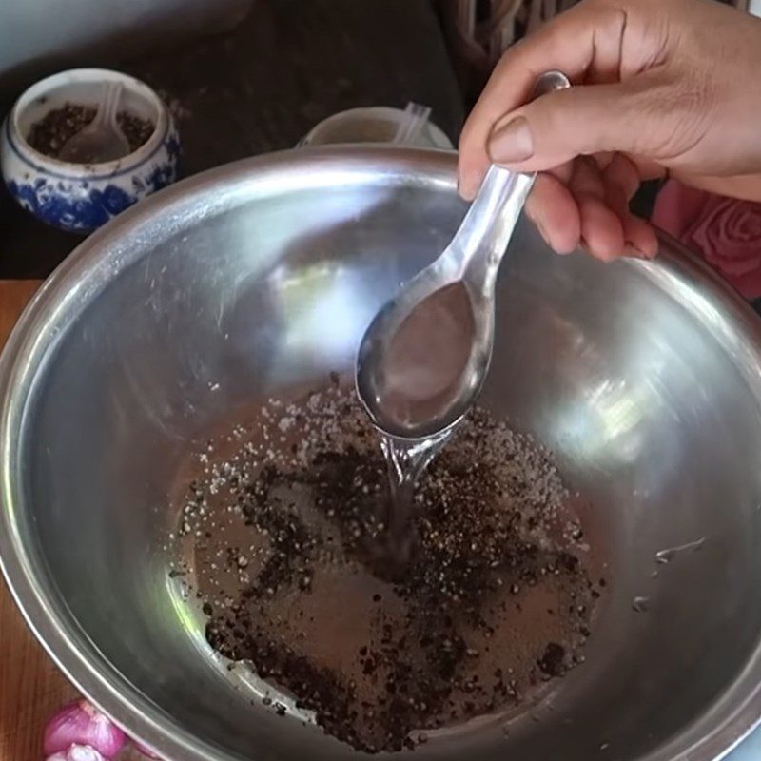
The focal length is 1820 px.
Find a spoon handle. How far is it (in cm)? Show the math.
Pixel: (495, 214)
Endpoints: (468, 288), (554, 71)
Size in the image = √((554 − 468)² + (288 − 71)²) = 233 px
Real size ≈ 7.9 cm
Depth = focal length × real size ÷ size in the image = 1820 × 7.9 ÷ 233 = 61.7 cm
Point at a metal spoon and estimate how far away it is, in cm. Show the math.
Pixel: (444, 317)
Endpoints: (387, 434), (558, 71)
Size in the image = √((558 − 387)² + (434 − 71)²) = 401 px
Real size ≈ 14.2 cm
Depth = focal length × real size ÷ size in the image = 1820 × 14.2 ÷ 401 = 64.4 cm
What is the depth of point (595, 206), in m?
0.618
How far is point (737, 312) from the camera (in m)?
0.620
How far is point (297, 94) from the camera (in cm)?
84.1
